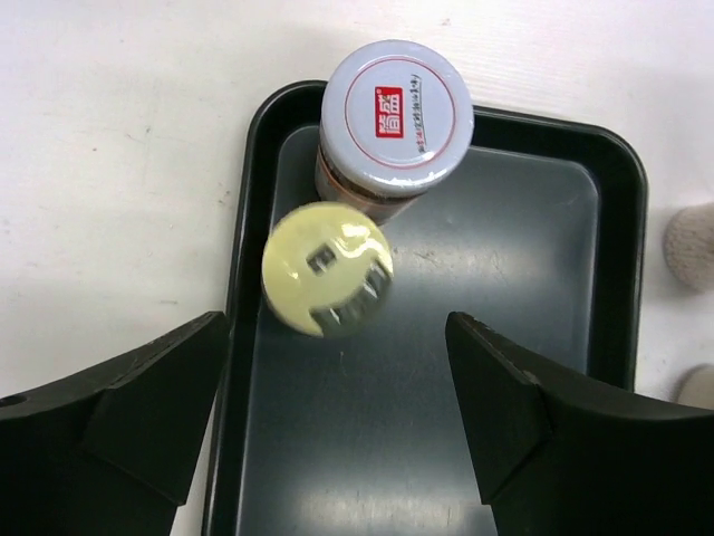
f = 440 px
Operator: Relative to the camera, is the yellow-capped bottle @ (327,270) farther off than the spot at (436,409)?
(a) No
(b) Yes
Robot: a
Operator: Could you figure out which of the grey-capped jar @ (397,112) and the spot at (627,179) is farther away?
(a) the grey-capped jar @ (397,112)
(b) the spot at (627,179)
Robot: b
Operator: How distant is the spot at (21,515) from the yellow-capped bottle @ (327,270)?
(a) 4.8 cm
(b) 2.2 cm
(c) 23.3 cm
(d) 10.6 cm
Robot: d
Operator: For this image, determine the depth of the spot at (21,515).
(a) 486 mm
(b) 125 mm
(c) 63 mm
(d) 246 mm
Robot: c
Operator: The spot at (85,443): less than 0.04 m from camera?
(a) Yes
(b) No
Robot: b
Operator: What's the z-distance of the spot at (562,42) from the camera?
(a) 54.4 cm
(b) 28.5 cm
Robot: b
